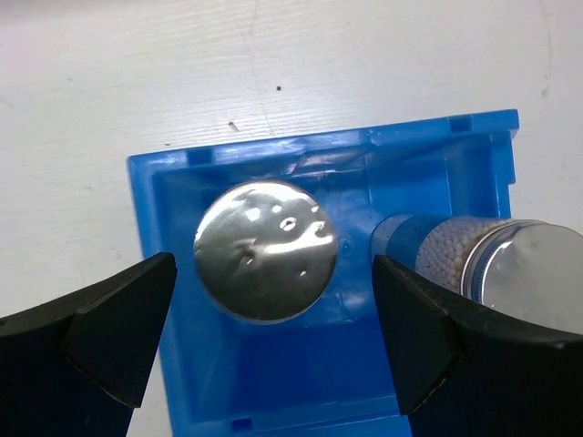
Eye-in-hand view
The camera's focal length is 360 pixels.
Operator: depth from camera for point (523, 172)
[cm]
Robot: Around 30.0 centimetres
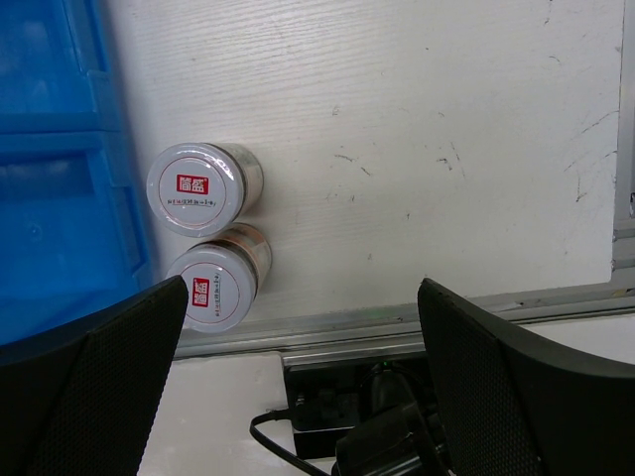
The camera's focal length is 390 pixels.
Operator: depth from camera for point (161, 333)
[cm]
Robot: Around 12.6 centimetres
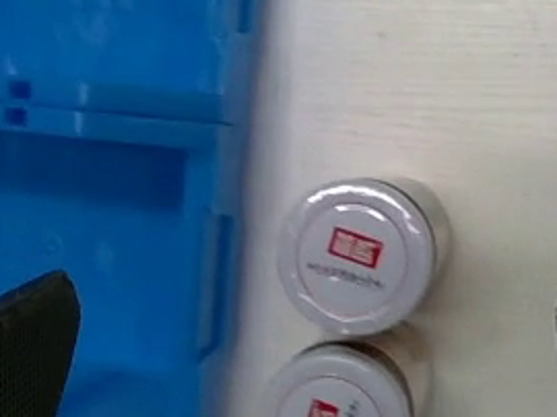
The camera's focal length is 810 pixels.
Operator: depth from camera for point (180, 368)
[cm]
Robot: Around 38.2 centimetres
